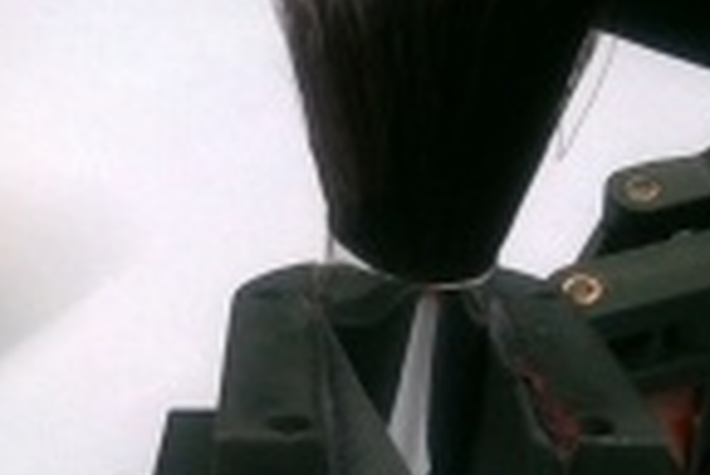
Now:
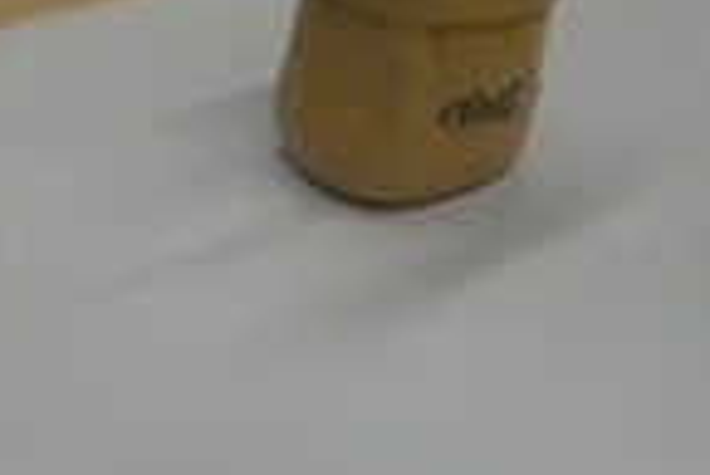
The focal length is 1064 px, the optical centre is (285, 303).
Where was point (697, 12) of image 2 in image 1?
[217, 15]
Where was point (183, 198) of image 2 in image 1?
out of view
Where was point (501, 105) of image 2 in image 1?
out of view
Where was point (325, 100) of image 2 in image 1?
out of view
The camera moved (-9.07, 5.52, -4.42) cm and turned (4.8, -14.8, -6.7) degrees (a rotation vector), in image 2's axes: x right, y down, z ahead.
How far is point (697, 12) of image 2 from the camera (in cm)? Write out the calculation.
Same point in image 1: (217, 15)
Lens distortion: small
Without the rotation = (217, 15) rotated by (-4.8, 14.8, 6.7) degrees = (522, 114)
Disparity in x = 522 - 697 = -175 px
Pixels from centre = 522 - 285 = 237 px
Depth = (focal length * move right - pixels from centre * move ahead) / disparity = (1064 * (-9.07) - 237 * (-4.42)) / (-175) = (-9650.48 - (-1047.54)) / (-175) = -8602.94 / (-175) = 49.2 cm
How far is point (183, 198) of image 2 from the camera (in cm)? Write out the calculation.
Same point in image 1: out of view, so can't triangulate
Depth by eye: about 32.7 cm
